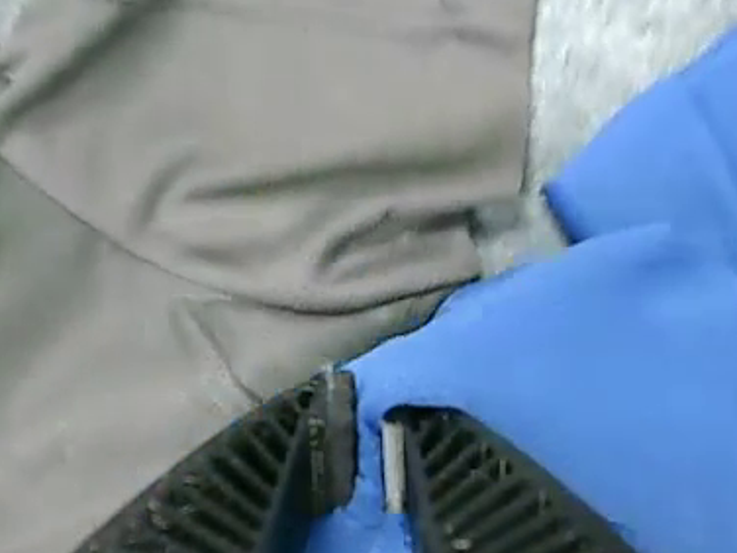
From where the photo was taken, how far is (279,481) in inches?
4.21

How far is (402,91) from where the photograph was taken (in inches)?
7.44

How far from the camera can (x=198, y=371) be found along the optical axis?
19.7cm

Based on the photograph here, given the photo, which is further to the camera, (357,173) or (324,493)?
(357,173)

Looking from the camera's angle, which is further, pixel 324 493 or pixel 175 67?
pixel 175 67

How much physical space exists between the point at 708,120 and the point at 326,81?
0.079 meters

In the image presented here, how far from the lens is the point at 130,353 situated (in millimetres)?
196

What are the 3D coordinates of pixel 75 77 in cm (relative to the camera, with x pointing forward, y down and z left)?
(17.9, -4.0, 5.8)

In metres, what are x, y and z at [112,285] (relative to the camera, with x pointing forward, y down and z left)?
(0.192, 0.002, 0.054)

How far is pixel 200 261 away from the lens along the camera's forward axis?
7.55 inches

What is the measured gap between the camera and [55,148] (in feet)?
0.601

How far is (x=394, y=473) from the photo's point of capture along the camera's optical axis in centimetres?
12.0

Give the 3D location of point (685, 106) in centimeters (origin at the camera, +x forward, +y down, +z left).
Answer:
(17.8, -3.4, -6.4)

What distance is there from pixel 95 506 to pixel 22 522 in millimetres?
16

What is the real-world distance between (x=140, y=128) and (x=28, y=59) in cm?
2.4

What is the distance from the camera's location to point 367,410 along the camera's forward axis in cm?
12.4

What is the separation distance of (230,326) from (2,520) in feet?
0.213

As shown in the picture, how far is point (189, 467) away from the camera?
0.107 meters

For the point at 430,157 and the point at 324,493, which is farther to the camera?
the point at 430,157

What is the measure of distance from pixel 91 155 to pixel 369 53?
0.061m
